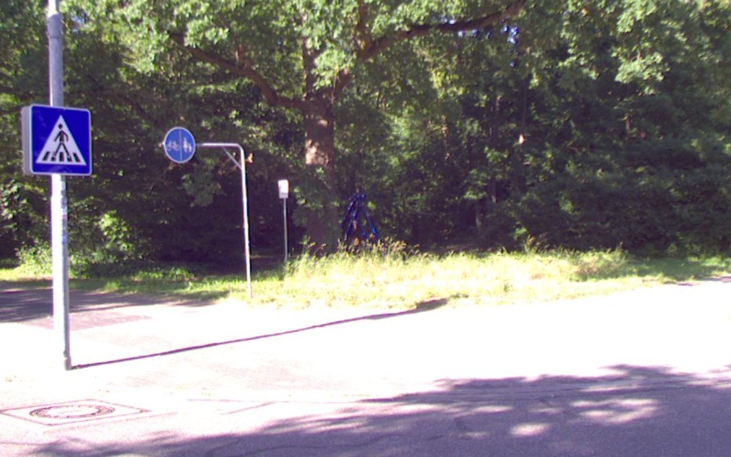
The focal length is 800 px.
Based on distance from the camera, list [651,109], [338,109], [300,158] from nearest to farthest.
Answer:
1. [338,109]
2. [300,158]
3. [651,109]

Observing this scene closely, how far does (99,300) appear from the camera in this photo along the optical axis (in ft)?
51.8

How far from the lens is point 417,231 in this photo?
43255 millimetres

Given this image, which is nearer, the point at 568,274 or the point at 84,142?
the point at 84,142

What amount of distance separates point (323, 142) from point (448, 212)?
2065 centimetres

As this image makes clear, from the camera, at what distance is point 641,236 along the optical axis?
27.5m

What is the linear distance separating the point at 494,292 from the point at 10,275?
1636 cm

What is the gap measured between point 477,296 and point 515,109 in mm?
28812

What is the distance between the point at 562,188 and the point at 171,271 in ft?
46.8

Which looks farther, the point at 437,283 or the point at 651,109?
the point at 651,109

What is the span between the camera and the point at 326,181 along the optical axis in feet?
72.5

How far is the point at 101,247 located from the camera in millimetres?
22818

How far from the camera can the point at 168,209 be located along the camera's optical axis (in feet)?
79.3

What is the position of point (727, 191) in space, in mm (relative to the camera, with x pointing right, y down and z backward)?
(11693, -1181, -27235)

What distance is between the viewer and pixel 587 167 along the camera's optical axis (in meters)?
32.9

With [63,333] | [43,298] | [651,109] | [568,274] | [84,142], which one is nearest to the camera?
[84,142]

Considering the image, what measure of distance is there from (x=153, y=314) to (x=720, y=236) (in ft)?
66.8

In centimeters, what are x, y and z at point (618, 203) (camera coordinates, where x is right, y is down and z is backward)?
(838, -81, -2766)

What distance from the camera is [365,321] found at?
1246cm

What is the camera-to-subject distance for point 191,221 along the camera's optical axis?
22752mm

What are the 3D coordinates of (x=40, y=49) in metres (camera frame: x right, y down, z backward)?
(-6.66, -3.57, -15.92)

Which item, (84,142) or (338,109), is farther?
(338,109)

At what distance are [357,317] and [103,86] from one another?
10164mm
